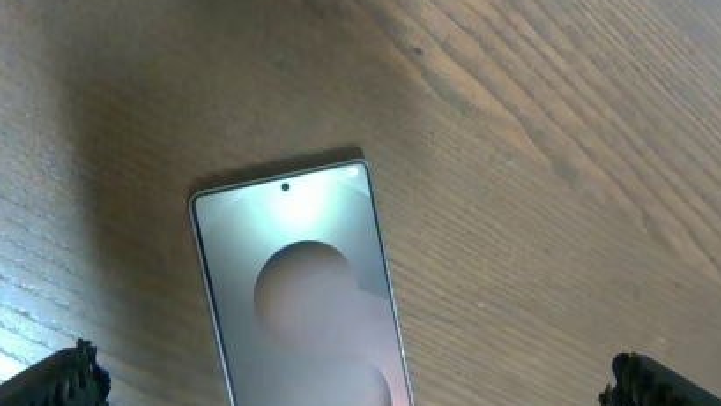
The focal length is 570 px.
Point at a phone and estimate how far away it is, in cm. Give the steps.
Pixel: (288, 232)
Endpoints: (223, 362), (396, 328)
Apparent size = √((396 − 223)² + (362 − 328)²) = 176 px
Actual size ≈ 7.6 cm
Distance = focal length × actual size / apparent size = 570 × 7.6 / 176 = 24.6 cm
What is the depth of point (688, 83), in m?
0.37
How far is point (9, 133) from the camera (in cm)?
19.9
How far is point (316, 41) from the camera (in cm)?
25.3
